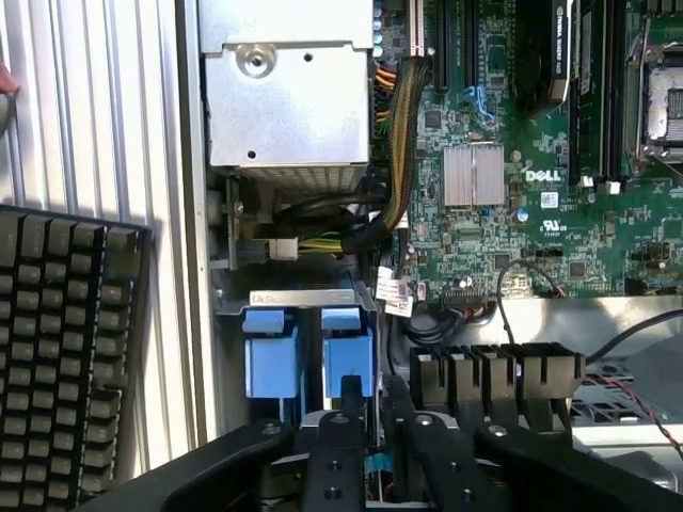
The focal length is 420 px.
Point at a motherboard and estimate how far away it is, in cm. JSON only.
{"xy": [513, 184], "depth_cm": 31.4}
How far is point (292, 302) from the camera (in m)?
0.180
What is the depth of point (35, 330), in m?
0.306
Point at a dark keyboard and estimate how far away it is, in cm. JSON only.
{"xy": [72, 272], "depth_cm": 30.3}
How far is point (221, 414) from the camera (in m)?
0.176
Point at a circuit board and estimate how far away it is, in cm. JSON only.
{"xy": [587, 235], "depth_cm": 31.9}
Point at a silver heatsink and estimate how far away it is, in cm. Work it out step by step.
Position in the image: (473, 173)
Edge pixels: (473, 144), (473, 205)
Size in pixels = 205 - 144 = 61 px
Real size ~ 4.4 cm
Distance from the camera = focal length * real size / size in pixels = 420 * 4.4 / 61 = 30.3 cm
